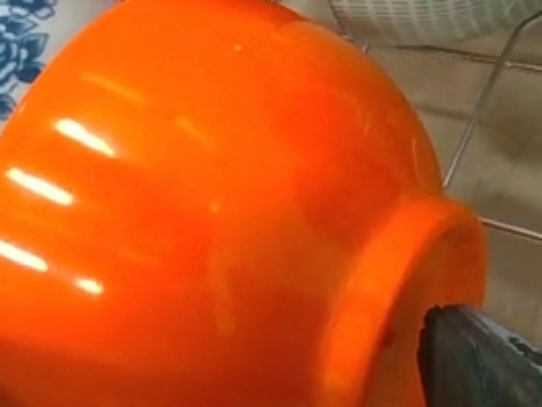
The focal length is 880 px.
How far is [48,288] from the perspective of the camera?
13.0 cm

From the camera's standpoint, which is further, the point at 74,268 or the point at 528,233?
the point at 528,233

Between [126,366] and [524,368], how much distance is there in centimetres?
5.6

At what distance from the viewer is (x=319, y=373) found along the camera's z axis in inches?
5.32

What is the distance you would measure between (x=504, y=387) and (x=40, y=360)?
0.067m

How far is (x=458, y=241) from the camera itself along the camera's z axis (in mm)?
152

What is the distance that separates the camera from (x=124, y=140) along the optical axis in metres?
0.134

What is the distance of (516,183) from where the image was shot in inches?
9.88

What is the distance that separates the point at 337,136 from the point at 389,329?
3.2 centimetres

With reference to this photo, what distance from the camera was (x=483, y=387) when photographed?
0.118m

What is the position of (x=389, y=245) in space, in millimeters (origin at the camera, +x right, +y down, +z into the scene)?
(18, 7, 139)

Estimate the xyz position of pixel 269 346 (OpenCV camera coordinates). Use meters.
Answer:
(0.000, 0.021, 0.133)

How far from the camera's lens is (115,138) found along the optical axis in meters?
0.134

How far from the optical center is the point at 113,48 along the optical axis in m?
0.142

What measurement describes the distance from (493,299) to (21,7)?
142 mm

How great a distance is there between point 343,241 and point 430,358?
0.025m

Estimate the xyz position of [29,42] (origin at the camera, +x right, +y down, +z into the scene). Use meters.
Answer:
(-0.049, -0.032, 0.175)

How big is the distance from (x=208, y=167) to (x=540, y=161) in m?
0.145

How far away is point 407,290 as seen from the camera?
5.45 inches
